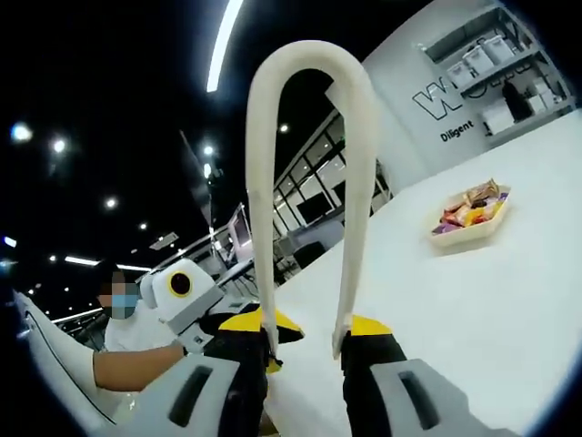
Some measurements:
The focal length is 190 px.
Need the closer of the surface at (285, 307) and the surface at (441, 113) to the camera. the surface at (285, 307)
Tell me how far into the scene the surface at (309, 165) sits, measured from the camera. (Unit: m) around 4.62 m
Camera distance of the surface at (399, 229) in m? around 0.50 m
